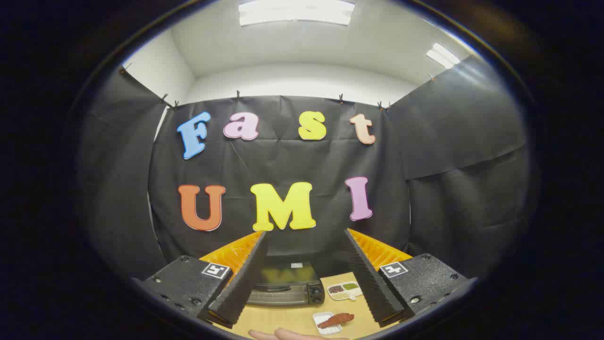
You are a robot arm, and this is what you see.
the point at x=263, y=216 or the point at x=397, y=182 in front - The point at x=263, y=216
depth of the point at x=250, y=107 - 94.1 cm
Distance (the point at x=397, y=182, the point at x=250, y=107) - 122.0 cm
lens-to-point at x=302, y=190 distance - 86.4 cm
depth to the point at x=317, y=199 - 86.0 cm
